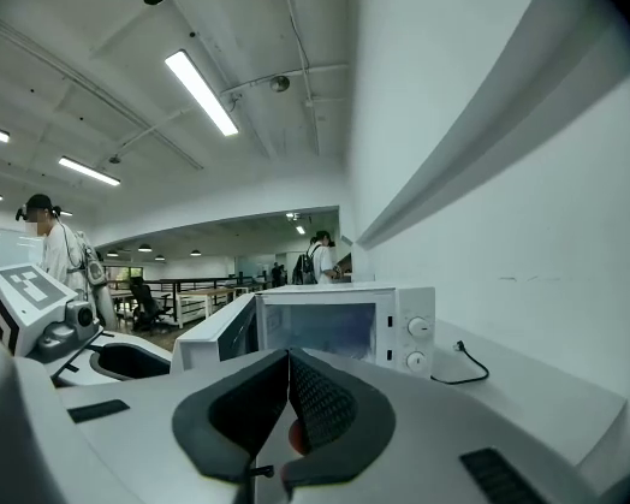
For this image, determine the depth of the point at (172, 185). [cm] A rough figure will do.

318 cm

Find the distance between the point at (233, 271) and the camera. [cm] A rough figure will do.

431 cm

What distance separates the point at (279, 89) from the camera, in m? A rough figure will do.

1.42 m

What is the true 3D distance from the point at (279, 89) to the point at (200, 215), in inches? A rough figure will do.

105 in

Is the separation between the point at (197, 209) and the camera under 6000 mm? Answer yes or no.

yes

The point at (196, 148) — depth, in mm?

2590 mm

